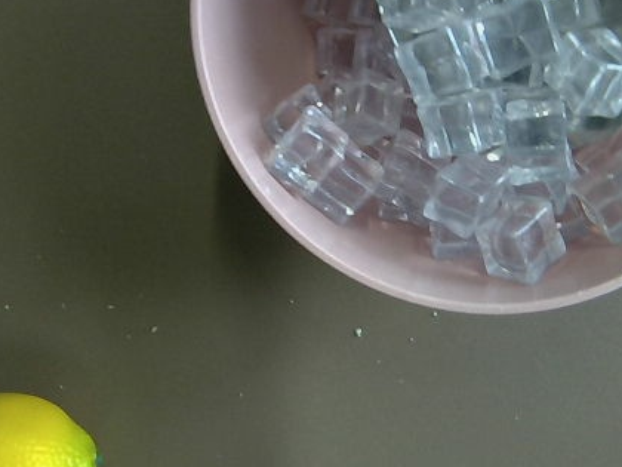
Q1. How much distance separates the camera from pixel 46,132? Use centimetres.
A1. About 33.0 cm.

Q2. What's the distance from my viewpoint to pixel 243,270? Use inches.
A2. The camera is 13.1 in from pixel 243,270.

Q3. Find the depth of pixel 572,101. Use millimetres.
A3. 237 mm or so.

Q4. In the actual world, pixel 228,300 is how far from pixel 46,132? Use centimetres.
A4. Just about 12.1 cm.

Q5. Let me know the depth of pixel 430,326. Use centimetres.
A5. Close to 33.4 cm.

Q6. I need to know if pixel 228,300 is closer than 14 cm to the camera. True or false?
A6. False.

